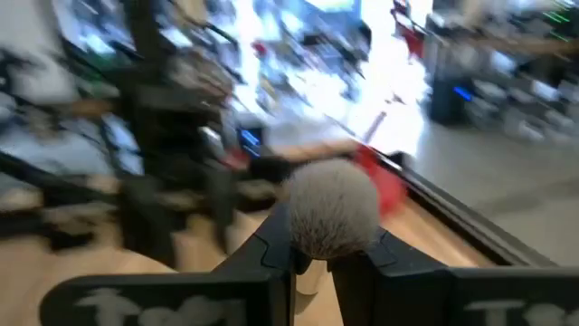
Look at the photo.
how much deeper in the frame is point [412, 85] than point [367, 204]
Answer in m.
Answer:
3.60
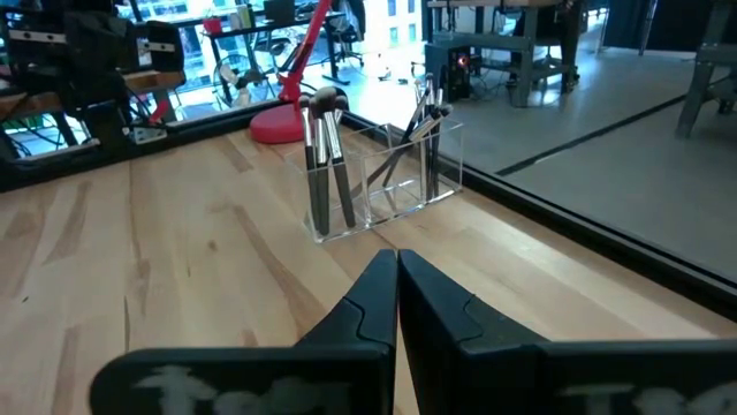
how much deeper in the frame is point [622, 106] than point [409, 150]
Answer in m.
Answer:
2.56
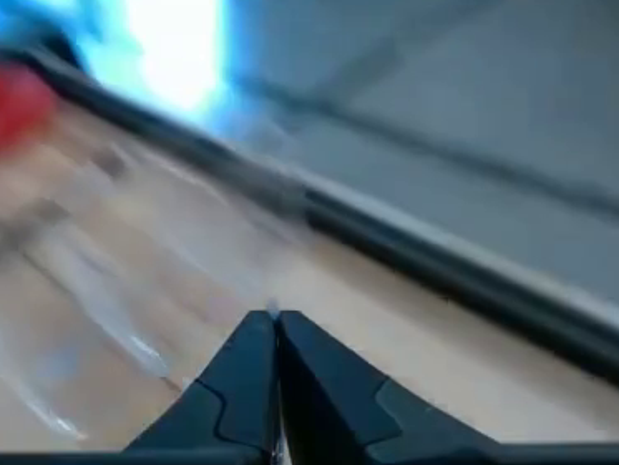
how much deeper in the frame is point [432, 62] than point [236, 346]
Answer in m.
Answer:
2.14
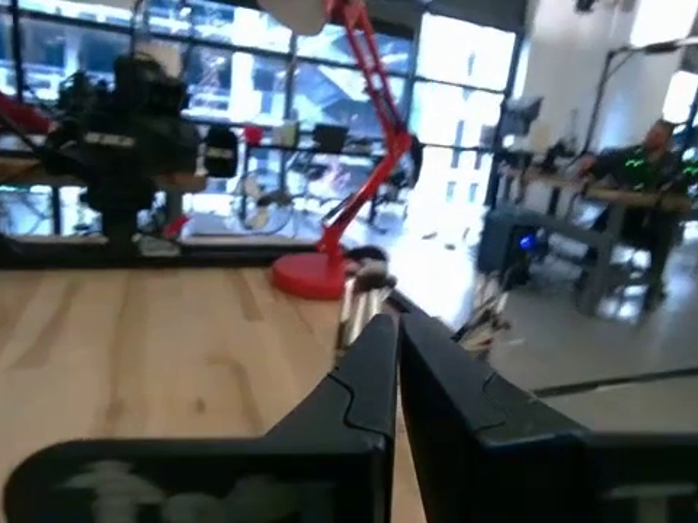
how much deeper in the frame is point [544, 26] than point [500, 189]
Answer in m.
Answer:
0.97
